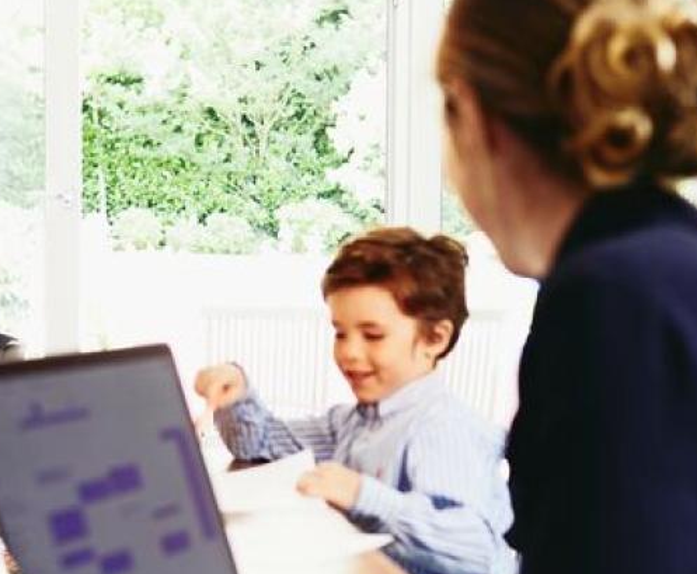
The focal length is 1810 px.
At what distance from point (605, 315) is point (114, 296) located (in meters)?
7.18

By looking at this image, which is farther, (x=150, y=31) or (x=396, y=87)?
(x=150, y=31)

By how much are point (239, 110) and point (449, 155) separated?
7519mm

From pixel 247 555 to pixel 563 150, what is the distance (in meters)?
0.95

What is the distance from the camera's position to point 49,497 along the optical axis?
1.26m

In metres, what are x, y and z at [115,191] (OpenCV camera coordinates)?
(-1.14, -0.47, 8.83)

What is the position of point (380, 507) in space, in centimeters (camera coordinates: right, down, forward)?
(4, 28, 227)

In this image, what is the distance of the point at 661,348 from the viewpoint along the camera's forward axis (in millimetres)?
995

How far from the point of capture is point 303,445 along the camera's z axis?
9.73 ft

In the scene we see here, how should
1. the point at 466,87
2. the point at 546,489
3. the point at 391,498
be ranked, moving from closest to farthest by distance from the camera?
the point at 546,489, the point at 466,87, the point at 391,498

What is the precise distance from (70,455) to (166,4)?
22.9 ft

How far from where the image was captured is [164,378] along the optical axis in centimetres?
148

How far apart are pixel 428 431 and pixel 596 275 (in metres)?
1.58

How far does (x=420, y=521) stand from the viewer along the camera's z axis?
7.51 feet

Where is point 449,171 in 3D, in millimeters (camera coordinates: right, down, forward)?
(70, -80, 1285)

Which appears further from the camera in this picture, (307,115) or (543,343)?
(307,115)

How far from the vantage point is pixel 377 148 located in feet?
24.2

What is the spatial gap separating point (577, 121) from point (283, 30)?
7.31 meters

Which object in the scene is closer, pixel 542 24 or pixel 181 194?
pixel 542 24

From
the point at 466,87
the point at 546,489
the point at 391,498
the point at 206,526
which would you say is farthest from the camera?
the point at 391,498

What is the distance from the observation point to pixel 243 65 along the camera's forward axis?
335 inches

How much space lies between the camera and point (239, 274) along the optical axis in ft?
27.7

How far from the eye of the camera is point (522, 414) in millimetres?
1157
